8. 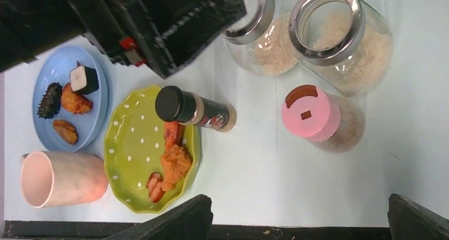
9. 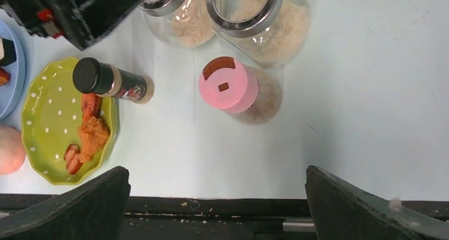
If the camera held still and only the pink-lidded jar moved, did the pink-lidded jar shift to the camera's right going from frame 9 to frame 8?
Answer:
Yes.
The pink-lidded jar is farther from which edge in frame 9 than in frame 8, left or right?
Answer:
Right.
